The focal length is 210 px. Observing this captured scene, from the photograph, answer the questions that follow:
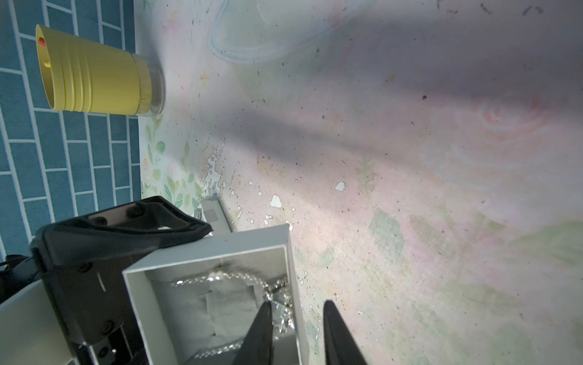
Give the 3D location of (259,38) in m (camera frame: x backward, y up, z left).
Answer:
(-0.277, 0.172, 0.041)

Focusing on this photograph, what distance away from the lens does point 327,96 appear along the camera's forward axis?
23.1cm

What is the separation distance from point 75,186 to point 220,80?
20.06 inches

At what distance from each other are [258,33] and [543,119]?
0.287 m

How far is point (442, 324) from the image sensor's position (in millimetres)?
191

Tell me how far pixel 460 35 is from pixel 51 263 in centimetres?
30.0

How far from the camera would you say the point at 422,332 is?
7.94 inches

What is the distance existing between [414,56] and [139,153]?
700mm

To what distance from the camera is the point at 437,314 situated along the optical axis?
19.2 centimetres

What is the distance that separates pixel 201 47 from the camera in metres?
0.351

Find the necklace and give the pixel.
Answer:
[282, 308]

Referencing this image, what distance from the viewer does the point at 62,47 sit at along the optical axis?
1.061 feet

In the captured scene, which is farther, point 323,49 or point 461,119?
point 323,49

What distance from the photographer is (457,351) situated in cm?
18.6

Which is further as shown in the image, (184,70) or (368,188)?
(184,70)

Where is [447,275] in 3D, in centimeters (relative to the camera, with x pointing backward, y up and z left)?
(-18.4, -7.7, -13.9)

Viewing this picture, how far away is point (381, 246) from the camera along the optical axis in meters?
0.216

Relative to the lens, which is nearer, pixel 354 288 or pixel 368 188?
pixel 368 188
